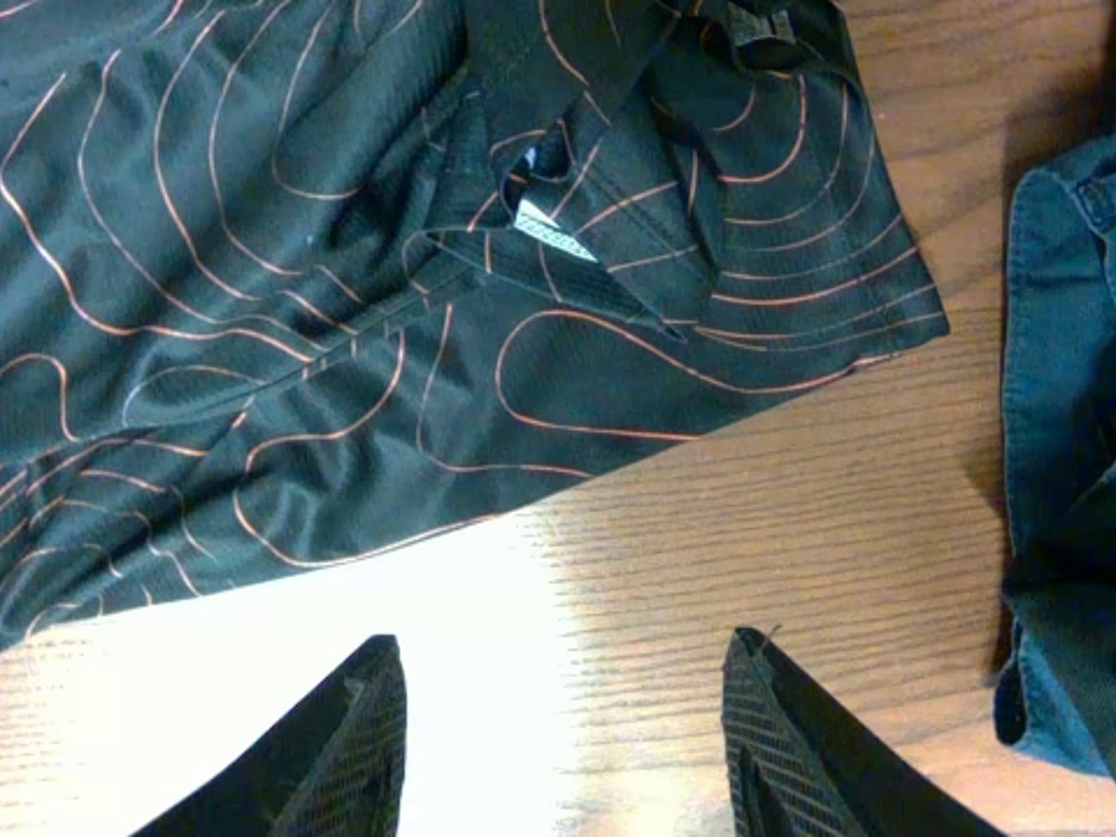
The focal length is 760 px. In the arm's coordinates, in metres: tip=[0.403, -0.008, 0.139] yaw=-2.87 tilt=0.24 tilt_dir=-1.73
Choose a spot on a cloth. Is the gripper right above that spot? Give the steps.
Cloth: pixel (305, 268)
Going straight down, the gripper lands at: (515, 424)
Error right in the image ≈ -0.062 m
Error up in the image ≈ 0.048 m
Image right, in the arm's axes = (cos(yaw), sin(yaw)) = (cos(-2.87), sin(-2.87)) = (-0.963, -0.268)
Image up, in the arm's axes = (-sin(yaw), cos(yaw)) = (0.268, -0.963)
Move = error right × image right + error up × image up = -0.062 × (-0.963, -0.268) + 0.048 × (0.268, -0.963) = (0.073, -0.030) m
Goal = tip + move = (0.403, -0.008) + (0.073, -0.030) = (0.476, -0.038) m
Length of the move = √(0.073² + (-0.030)²) = 0.079 m
Lined up (within 0.02 m)? 0.079 ≥ 0.02, so no
